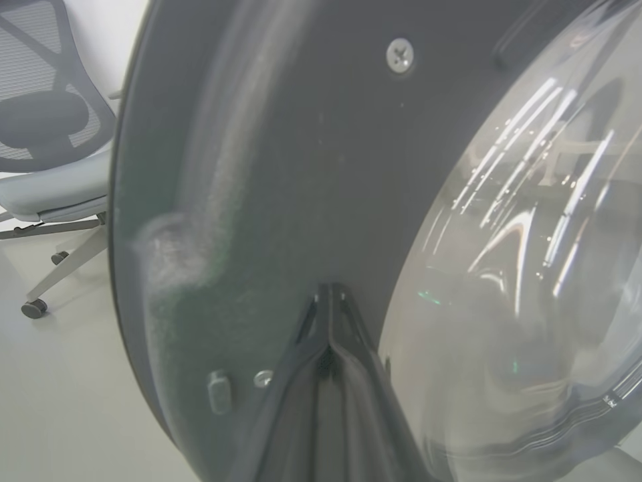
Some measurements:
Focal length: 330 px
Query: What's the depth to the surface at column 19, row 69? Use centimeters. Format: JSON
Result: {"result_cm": 111.1}
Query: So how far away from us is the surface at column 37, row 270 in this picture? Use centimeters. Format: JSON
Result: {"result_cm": 134.7}
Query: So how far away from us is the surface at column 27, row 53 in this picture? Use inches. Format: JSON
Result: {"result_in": 44.1}
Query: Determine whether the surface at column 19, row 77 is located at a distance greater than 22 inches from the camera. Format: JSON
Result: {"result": true}
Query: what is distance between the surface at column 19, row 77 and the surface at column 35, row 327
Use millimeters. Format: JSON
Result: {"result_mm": 840}
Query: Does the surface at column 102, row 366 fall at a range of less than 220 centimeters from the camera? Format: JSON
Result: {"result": true}
